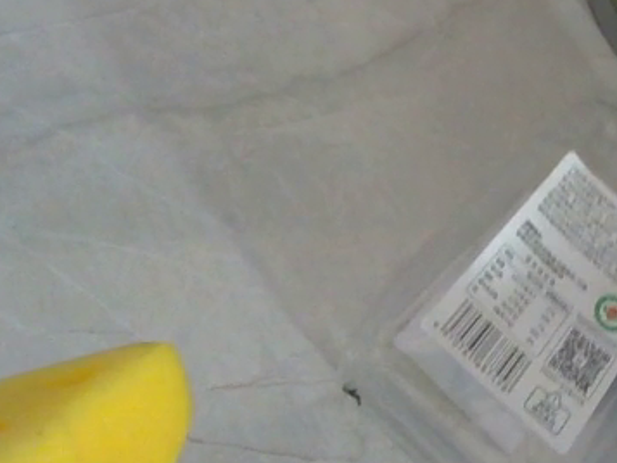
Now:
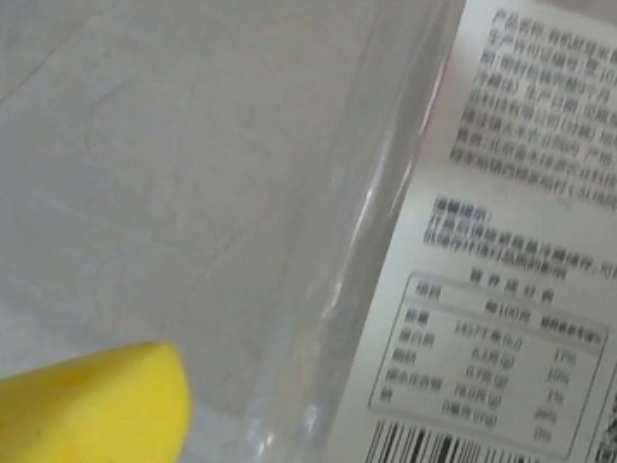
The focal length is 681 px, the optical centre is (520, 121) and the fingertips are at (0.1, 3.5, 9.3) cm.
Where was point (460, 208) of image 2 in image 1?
[533, 228]
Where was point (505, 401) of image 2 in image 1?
[519, 319]
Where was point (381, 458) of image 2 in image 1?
[460, 316]
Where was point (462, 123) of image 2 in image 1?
[546, 197]
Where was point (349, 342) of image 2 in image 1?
[469, 260]
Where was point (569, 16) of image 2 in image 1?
[597, 180]
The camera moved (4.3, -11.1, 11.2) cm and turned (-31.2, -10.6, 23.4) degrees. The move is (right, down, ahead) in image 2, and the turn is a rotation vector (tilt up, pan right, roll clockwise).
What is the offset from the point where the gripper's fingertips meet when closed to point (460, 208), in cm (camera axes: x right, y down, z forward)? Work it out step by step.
Match in image 1: (533, 228)
Lens distortion: small
Without the rotation = (533, 228) rotated by (31.2, 10.6, -23.4) degrees = (630, -194)
Parallax in y = -194 - 208 = -402 px
Pixels from centre = -194 - 121 = -315 px
Depth = (focal length × move down - pixels from centre × move ahead) / parallax = (681 × (-11.1) - (-315) × 11.2) / (-402) = (-7559.1 - (-3528)) / (-402) = -4031.1 / (-402) = 10.0 cm
Right of the camera = (x - centre x) × depth / focal length = (460 - 520) × 10.0 / 681 = -0.9 cm
Down from the camera = (y - centre y) × depth / focal length = (208 - 121) × 10.0 / 681 = 1.3 cm
Offset = (right, down, depth) - fingertips = (-0.9, 1.3, 10.0) - (0.1, 3.5, 9.3) = (-1.0, -2.2, 0.7) cm
Between the fingers? no
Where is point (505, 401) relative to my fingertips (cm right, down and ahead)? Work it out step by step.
Match in image 1: (519, 319)
Lens distortion: small
Without the rotation = (519, 319) rotated by (31.2, 10.6, -23.4) degrees = (649, -95)
Parallax in y = -95 - 401 = -496 px
Pixels from centre = -95 - 121 = -216 px
Depth = (focal length × move down - pixels from centre × move ahead) / parallax = (681 × (-11.1) - (-216) × 11.2) / (-496) = (-7559.1 - (-2419.2)) / (-496) = -5139.9 / (-496) = 10.4 cm
Right of the camera = (x - centre x) × depth / focal length = (505 - 520) × 10.4 / 681 = -0.2 cm
Down from the camera = (y - centre y) × depth / focal length = (401 - 121) × 10.4 / 681 = 4.3 cm
Offset = (right, down, depth) - fingertips = (-0.2, 4.3, 10.4) - (0.1, 3.5, 9.3) = (-0.3, 0.8, 1.1) cm
Between the fingers? maybe
